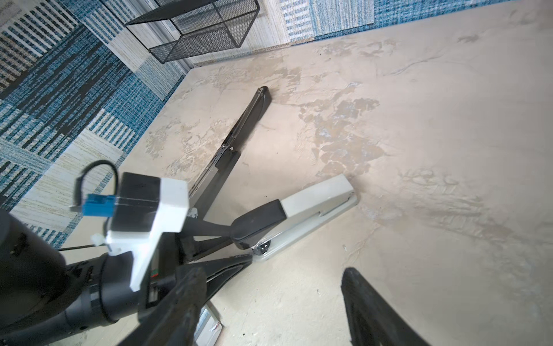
Question: For this image, is the camera closer to the point at [440, 21] or not, when compared with the point at [367, 175]?
(a) No (b) Yes
Answer: a

Question: how far between the point at [273, 263] and the point at [329, 131]
(a) 100 millimeters (b) 199 millimeters (c) 141 millimeters
Answer: b

Question: the camera and the point at [273, 263] less than 100 millimeters apart?
(a) Yes (b) No
Answer: b

Question: The point at [419, 177] — depth?
(a) 143 millimeters (b) 222 millimeters
Answer: b

Question: Work out how far the point at [351, 314] is from the camera's viewpoint.
(a) 130 millimeters (b) 85 millimeters
Answer: b

Question: Can you tell how far the point at [329, 131] is from the camera?
(a) 307 millimeters (b) 168 millimeters (c) 92 millimeters (d) 50 millimeters
Answer: a

Question: How far from the camera would you say the point at [118, 295] is?
(a) 560 millimeters (b) 93 millimeters (c) 308 millimeters (d) 170 millimeters
Answer: d

